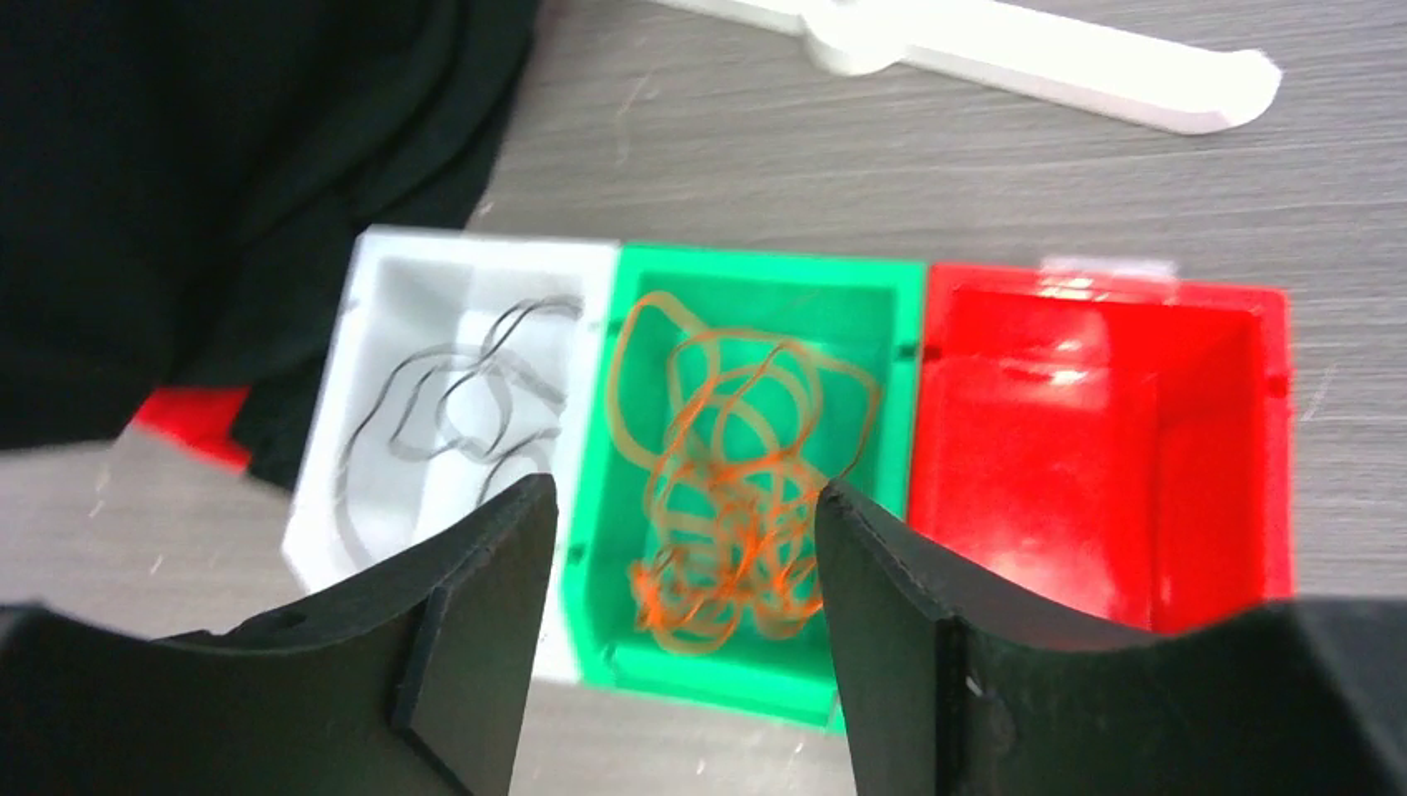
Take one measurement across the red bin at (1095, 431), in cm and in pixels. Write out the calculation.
True size ≈ 12.1 cm
Edge pixels: (916, 433), (1292, 466)
Size in pixels = √((1292 - 916)² + (466 - 433)²) = 377 px
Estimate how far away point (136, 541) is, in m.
0.396
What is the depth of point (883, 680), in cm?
9.8
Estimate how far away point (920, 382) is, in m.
0.259
